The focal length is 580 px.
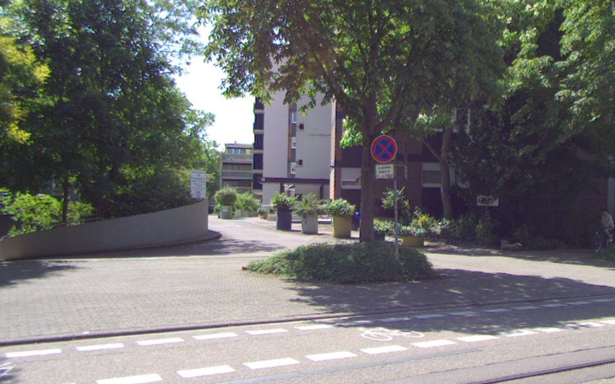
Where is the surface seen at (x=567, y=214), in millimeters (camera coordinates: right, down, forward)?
(11248, 939, 24482)

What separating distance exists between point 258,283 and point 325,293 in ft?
5.26

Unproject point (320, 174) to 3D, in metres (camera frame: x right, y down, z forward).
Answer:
(1.04, -1.24, 43.10)

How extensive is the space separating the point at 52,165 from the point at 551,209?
61.7 feet

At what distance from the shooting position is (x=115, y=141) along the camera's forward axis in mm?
23811

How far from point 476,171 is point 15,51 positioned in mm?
16405

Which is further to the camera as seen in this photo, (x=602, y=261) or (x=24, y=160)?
(x=24, y=160)

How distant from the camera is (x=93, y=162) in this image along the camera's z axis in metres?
24.0

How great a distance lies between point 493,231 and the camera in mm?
23594

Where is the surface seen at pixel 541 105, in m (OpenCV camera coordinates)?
(9.08, -3.20, 22.08)

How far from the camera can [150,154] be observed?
1038 inches

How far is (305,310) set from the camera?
8.74 meters

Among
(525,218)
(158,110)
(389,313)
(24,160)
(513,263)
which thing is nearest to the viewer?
(389,313)

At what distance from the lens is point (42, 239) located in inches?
896

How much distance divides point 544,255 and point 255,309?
41.1ft

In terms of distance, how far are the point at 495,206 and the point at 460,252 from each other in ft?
35.6

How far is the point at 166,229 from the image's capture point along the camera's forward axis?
24240 mm

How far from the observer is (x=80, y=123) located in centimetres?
2173

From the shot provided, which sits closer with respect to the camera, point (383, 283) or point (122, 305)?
point (122, 305)

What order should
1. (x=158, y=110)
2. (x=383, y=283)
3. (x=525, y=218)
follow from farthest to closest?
(x=158, y=110), (x=525, y=218), (x=383, y=283)

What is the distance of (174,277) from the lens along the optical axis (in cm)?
1201

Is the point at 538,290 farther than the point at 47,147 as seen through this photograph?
No

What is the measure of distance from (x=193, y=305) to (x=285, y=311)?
1.45 m
